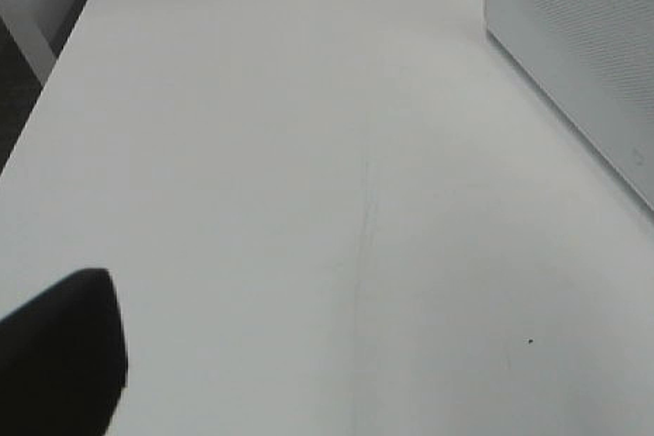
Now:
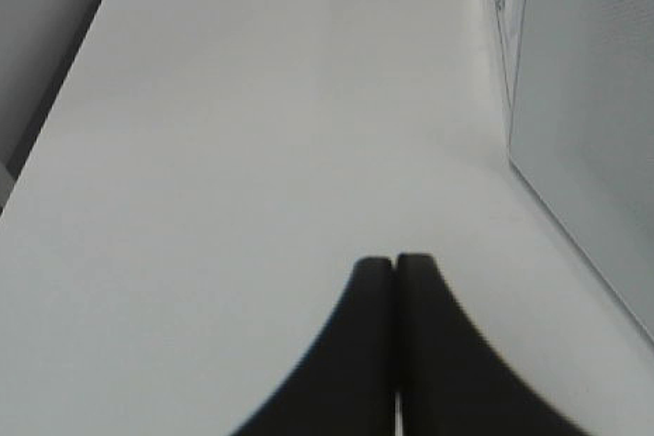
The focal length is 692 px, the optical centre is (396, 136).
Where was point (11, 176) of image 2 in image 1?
[53, 54]
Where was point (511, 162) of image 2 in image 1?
[487, 30]
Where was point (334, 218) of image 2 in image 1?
[335, 76]
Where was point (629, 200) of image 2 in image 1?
[576, 27]
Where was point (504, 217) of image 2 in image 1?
[479, 73]
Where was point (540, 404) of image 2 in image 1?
on the gripper
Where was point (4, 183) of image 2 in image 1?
[47, 58]
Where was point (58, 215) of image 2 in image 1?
[99, 75]
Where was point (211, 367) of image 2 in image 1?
[233, 178]
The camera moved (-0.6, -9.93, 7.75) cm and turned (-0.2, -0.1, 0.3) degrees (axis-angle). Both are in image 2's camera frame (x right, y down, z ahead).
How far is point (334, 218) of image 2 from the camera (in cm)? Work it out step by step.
In image 1: (335, 76)
Lens distortion: small
With the camera's turn undone = (335, 76) rotated by (0.2, 0.1, -0.3) degrees = (336, 74)
Disparity in y = 74 - 218 = -144 px
Pixels from centre = 74 - 136 = -62 px
Depth = (focal length * move down - pixels from centre * move ahead) / disparity = (692 * (-9.93) - (-62) * 7.75) / (-144) = (-6871.56 - (-480.5)) / (-144) = -6391.06 / (-144) = 44.4 cm
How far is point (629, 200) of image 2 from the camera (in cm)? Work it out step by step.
In image 1: (576, 27)
Lens distortion: small
With the camera's turn undone = (576, 27) rotated by (0.2, 0.1, -0.3) degrees = (577, 24)
Disparity in y = 24 - 200 = -176 px
Pixels from centre = 24 - 136 = -112 px
Depth = (focal length * move down - pixels from centre * move ahead) / disparity = (692 * (-9.93) - (-112) * 7.75) / (-176) = (-6871.56 - (-868)) / (-176) = -6003.56 / (-176) = 34.1 cm
